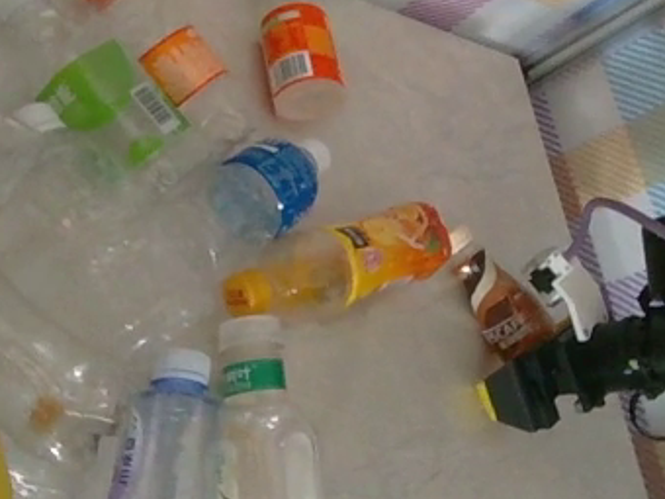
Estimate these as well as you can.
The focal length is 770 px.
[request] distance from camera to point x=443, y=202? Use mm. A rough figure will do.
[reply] 737
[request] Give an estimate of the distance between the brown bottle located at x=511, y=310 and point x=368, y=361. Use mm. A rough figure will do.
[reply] 156
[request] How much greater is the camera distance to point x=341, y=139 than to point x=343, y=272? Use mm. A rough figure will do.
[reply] 131
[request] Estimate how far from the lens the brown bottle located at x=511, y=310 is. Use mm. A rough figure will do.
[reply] 684
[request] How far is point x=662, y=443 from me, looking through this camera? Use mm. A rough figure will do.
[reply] 855
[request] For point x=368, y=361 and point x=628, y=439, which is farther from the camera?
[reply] point x=628, y=439
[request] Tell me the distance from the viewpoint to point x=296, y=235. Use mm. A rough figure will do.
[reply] 553
